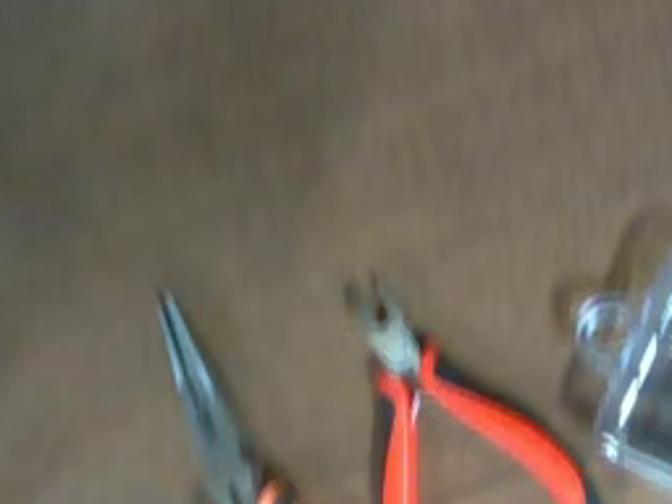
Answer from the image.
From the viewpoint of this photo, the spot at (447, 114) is 11.1 inches away.
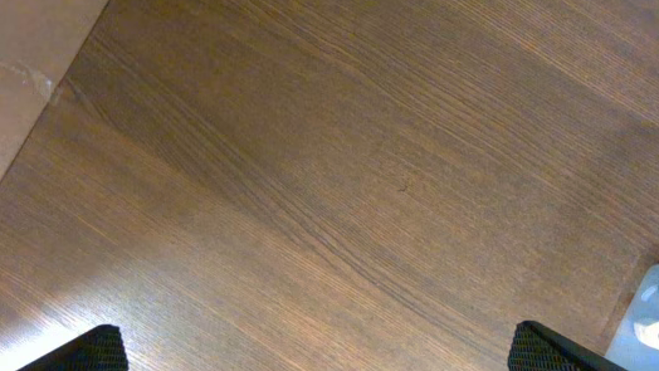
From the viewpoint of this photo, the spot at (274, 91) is 16.2 inches away.
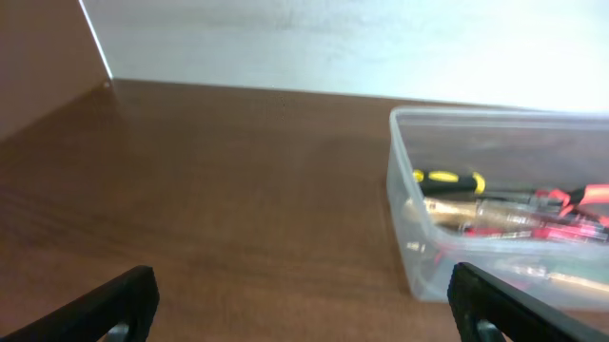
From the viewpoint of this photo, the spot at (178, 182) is 15.7 inches away.
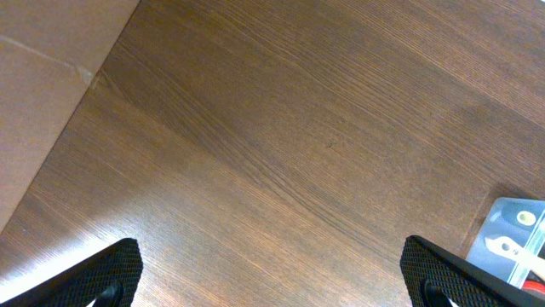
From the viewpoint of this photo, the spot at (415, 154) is 15.2 inches away.
